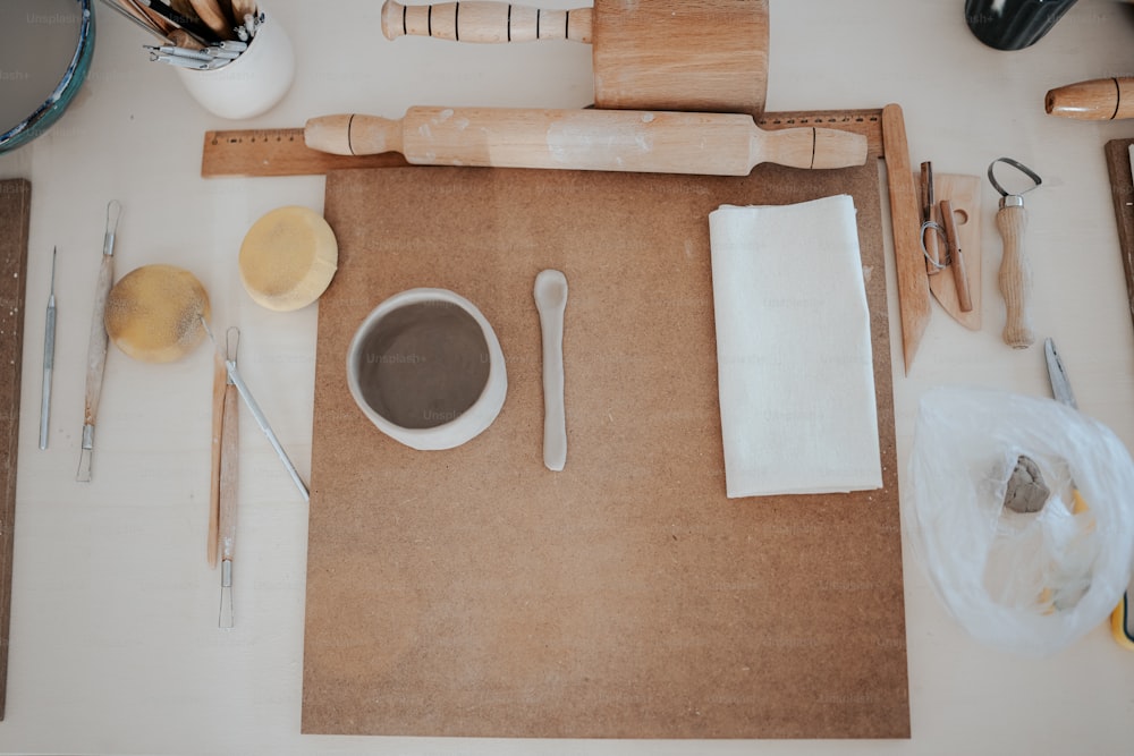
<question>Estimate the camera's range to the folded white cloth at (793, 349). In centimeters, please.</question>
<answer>Depth: 69.2 cm.</answer>
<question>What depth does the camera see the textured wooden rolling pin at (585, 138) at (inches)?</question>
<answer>Around 27.6 in.</answer>
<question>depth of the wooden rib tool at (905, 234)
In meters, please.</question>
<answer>It's 0.712 m away.</answer>
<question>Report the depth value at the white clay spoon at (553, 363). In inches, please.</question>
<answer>About 27.5 in.</answer>
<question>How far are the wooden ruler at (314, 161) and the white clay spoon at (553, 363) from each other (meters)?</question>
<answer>Roughly 0.232 m.</answer>
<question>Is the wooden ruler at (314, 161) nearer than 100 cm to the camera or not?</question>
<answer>Yes.</answer>
